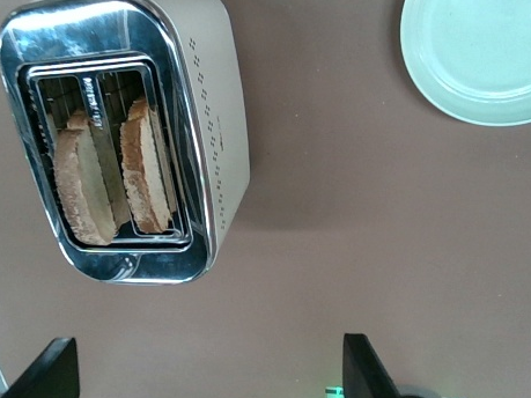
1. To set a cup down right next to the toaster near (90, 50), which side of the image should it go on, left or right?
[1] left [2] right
1
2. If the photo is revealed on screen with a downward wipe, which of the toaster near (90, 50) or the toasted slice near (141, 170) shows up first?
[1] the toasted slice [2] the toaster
2
